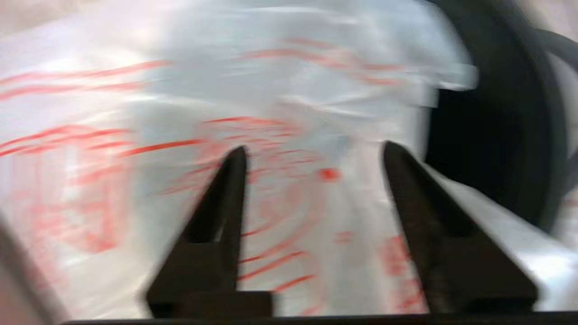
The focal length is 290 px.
Prompt: Estimate the distance from the camera to point [553, 19]. Give it in cm.
Response: approximately 38.3 centimeters

